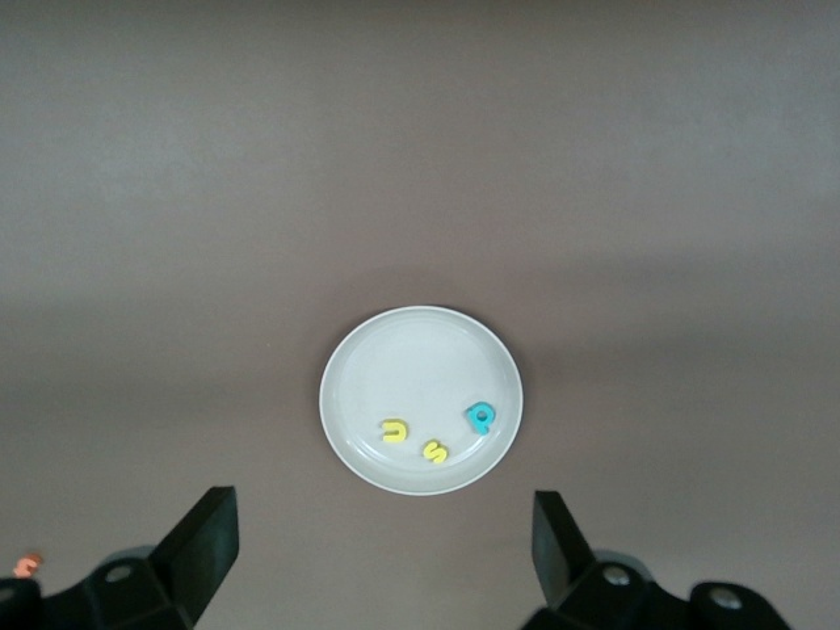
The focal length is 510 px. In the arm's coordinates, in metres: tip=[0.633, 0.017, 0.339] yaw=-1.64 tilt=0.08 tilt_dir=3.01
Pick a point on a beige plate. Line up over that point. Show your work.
Beige plate: pixel (420, 355)
Spot straight below the gripper: (409, 313)
Gap right in the picture: about 0.010 m
Gap up in the picture: about -0.045 m
Picture right, in the arm's axes = (cos(yaw), sin(yaw)) = (cos(-1.64), sin(-1.64)) = (-0.069, -0.998)
Picture up, in the arm's axes = (-sin(yaw), cos(yaw)) = (0.998, -0.069)
Move = gap right * picture right + gap up * picture up = 0.010 * (-0.069, -0.998) + (-0.045) * (0.998, -0.069) = (-0.046, -0.007) m
Target = tip + move = (0.633, 0.017) + (-0.046, -0.007) = (0.587, 0.010) m
Length of the move = sqrt((-0.046)^2 + (-0.007)^2) = 0.047 m
Lined up before moving (within 0.02 m)? 0.047 >= 0.02, so no
